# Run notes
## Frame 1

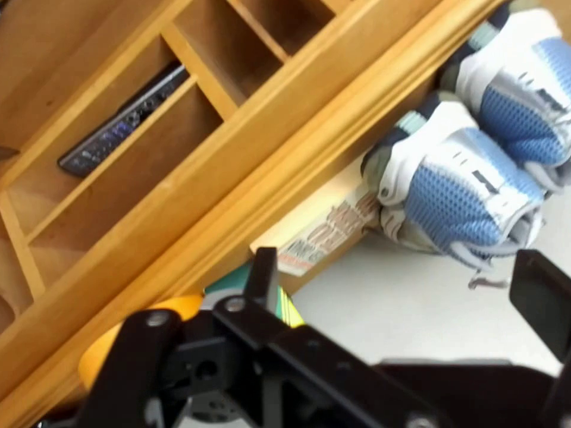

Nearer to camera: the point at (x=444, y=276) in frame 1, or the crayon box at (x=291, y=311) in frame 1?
the crayon box at (x=291, y=311) in frame 1
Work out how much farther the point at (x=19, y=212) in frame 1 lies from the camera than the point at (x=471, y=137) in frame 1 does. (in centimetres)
about 25.8 cm
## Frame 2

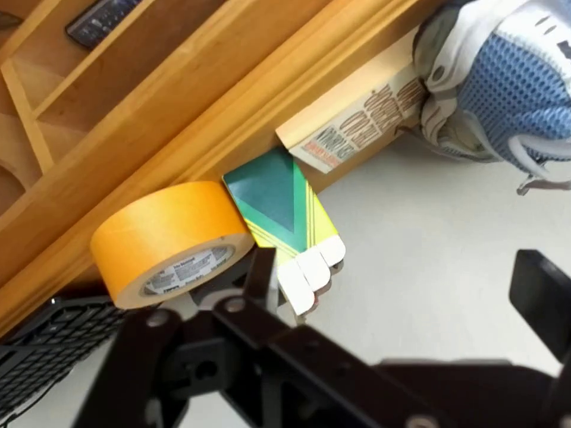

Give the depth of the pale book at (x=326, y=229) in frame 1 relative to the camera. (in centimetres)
about 37.4 cm
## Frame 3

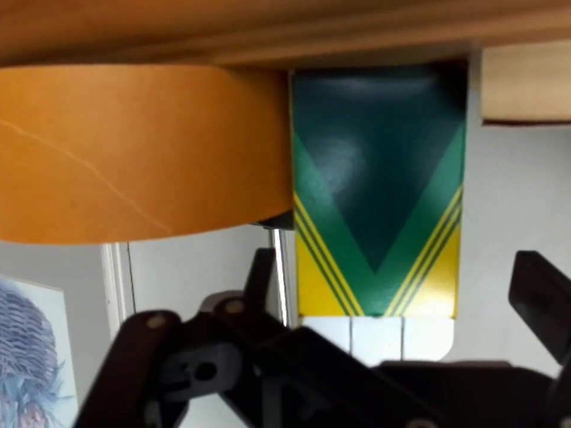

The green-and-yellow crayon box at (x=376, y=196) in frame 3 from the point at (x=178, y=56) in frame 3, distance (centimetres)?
about 7.4 cm
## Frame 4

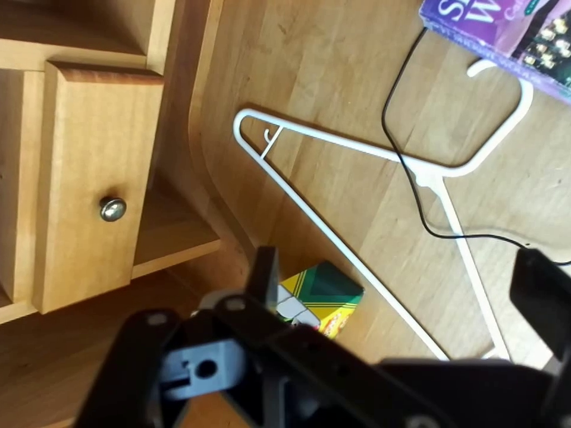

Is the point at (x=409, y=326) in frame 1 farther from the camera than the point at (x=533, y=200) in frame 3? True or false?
true
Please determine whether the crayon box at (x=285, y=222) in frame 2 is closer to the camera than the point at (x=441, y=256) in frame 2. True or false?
true
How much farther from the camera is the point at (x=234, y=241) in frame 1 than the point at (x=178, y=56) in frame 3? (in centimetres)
21.5 cm
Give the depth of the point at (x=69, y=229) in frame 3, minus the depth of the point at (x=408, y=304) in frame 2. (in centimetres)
-37.1 cm
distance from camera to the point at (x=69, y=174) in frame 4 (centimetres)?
about 32.9 cm
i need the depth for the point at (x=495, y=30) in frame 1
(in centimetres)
about 28.4 cm
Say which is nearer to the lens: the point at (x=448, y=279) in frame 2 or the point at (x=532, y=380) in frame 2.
the point at (x=532, y=380) in frame 2
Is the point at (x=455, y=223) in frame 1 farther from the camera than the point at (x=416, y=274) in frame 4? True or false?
false
